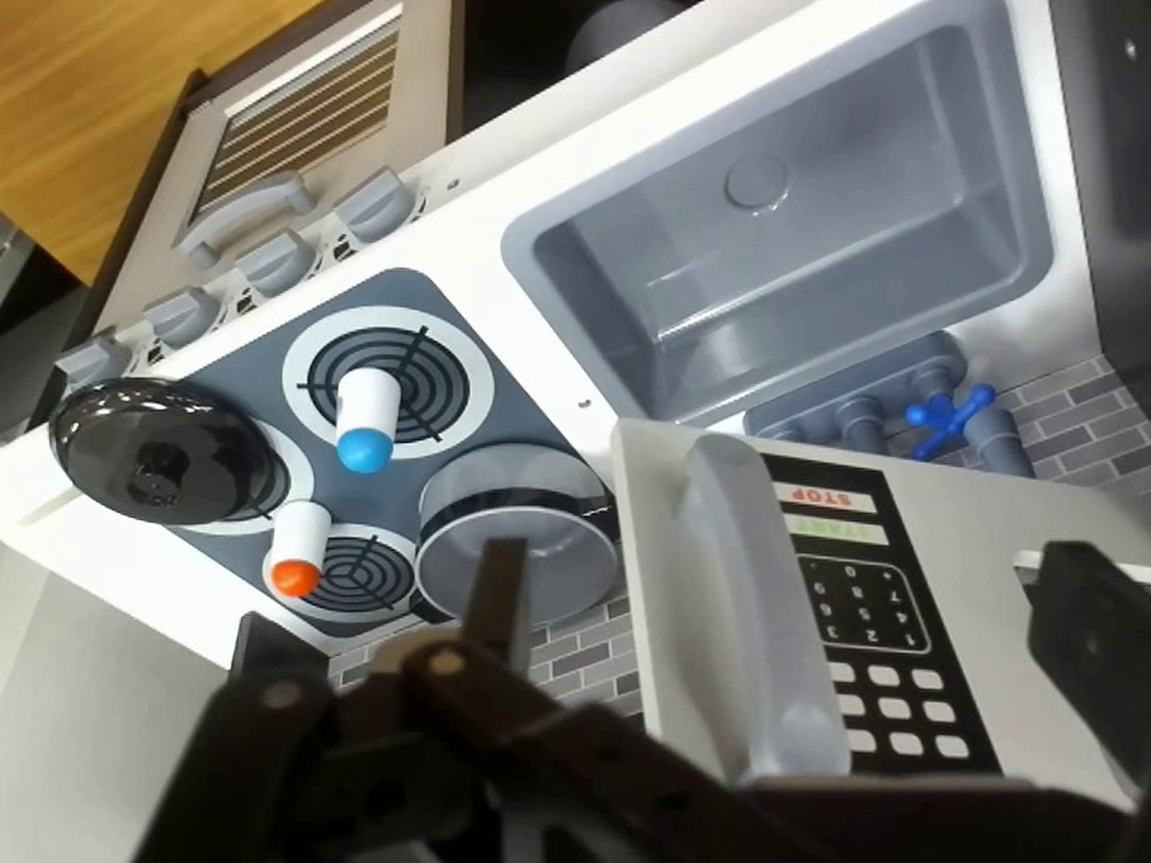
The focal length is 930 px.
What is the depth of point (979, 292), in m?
0.513
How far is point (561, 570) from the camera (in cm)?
63.4
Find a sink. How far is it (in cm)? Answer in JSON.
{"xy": [779, 203], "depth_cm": 54.6}
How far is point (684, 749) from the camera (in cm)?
20.6
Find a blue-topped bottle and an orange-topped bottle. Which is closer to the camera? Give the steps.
Blue-topped bottle: at (367, 411), depth ≈ 50.6 cm
Orange-topped bottle: at (298, 545), depth ≈ 58.2 cm
Compare the depths: 50.6 < 58.2
Closer: blue-topped bottle
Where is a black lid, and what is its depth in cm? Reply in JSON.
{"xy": [169, 451], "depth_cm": 53.9}
